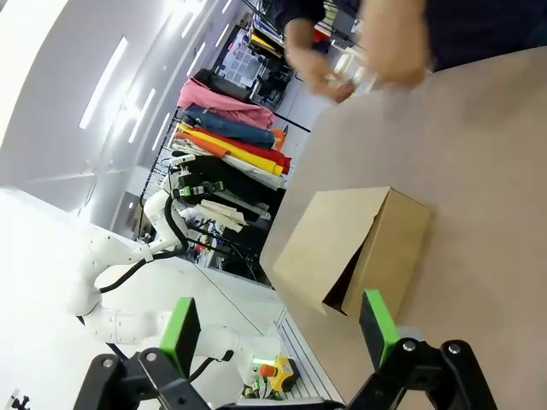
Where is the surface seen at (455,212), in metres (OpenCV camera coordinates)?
(0.244, 0.002, 0.370)

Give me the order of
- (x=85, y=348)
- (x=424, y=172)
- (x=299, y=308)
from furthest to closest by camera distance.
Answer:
(x=85, y=348)
(x=299, y=308)
(x=424, y=172)

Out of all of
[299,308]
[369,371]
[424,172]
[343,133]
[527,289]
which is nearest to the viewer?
[527,289]

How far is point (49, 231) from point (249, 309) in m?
1.442

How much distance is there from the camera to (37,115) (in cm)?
192.3

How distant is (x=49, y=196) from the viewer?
2.655 metres

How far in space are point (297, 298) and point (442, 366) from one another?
0.642 m

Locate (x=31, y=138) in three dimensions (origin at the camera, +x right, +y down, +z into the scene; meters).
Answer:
(-2.022, -0.601, 1.965)

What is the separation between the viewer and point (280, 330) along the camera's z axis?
1.018 meters

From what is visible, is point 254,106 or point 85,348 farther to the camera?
point 254,106

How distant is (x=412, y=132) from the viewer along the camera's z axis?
522 millimetres

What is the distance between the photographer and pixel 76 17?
181.5 centimetres

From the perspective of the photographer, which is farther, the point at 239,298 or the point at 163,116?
the point at 163,116

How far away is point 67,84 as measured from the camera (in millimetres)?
2194

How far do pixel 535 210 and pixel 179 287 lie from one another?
1.934 metres

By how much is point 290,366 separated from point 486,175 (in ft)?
2.424

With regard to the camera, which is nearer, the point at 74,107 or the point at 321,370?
the point at 321,370

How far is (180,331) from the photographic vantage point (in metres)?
0.122

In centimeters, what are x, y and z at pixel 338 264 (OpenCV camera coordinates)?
(8.8, 7.4, 41.8)

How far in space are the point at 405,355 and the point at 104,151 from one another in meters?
4.642

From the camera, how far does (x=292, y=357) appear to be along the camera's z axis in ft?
2.882

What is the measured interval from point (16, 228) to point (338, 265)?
1970 mm

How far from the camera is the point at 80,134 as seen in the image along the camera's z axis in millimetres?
2932
